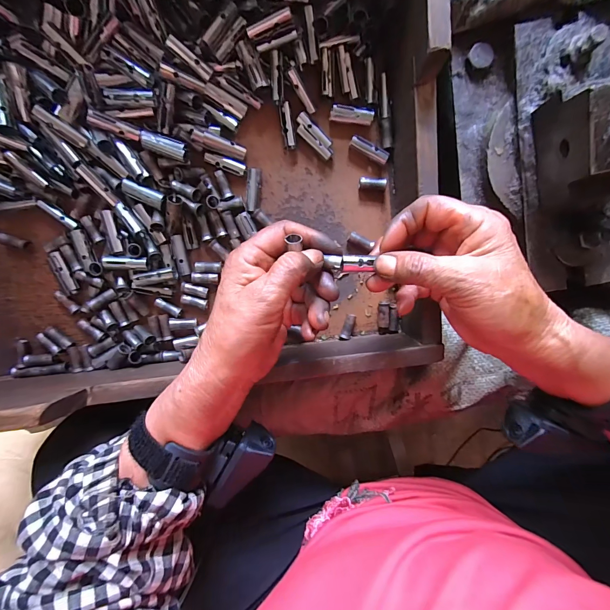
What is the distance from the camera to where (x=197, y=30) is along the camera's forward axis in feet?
0.875

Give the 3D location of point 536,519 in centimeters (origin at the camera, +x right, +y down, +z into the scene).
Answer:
(26.9, 24.8, 38.5)

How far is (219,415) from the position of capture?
9.43 inches

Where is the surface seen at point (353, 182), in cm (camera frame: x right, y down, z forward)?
(4.6, -11.6, 31.4)

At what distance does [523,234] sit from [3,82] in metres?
0.420

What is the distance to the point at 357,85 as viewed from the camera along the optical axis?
29.1cm

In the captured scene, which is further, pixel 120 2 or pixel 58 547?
pixel 120 2

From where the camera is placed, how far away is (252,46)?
10.65 inches

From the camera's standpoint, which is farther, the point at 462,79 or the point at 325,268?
the point at 462,79

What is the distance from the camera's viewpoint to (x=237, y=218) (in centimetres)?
30.1

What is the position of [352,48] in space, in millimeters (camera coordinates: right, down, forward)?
(40, -219, 285)

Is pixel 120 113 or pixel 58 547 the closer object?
pixel 58 547

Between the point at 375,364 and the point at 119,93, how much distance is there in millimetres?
302

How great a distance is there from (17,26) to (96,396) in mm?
288

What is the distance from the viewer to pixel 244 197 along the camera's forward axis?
0.307m

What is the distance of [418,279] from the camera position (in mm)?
215

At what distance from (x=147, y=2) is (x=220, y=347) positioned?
0.855ft

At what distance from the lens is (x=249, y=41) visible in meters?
0.269

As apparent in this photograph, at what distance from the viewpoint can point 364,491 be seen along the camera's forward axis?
376 mm

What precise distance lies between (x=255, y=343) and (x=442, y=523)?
24.6cm

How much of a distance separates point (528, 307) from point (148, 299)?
0.992 ft
